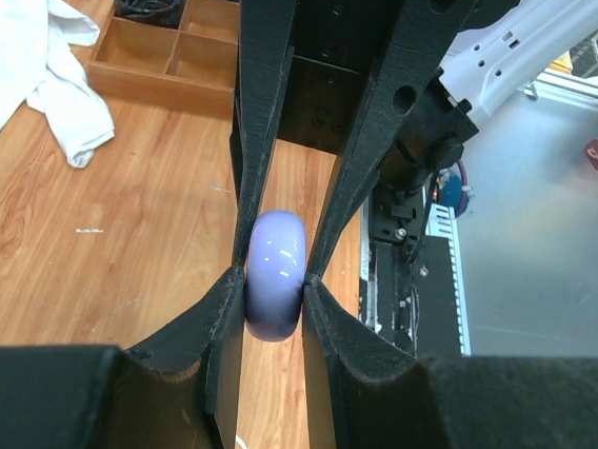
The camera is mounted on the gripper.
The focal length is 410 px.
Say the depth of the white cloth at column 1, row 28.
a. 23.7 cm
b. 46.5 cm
b
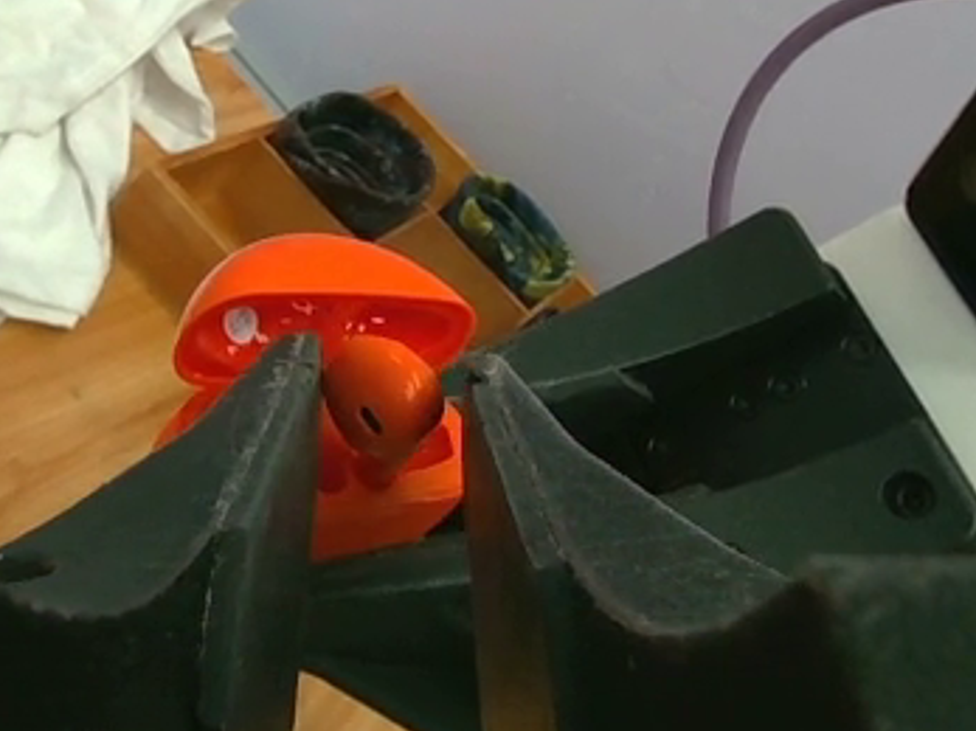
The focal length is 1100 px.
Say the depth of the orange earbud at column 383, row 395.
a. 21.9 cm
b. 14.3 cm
b
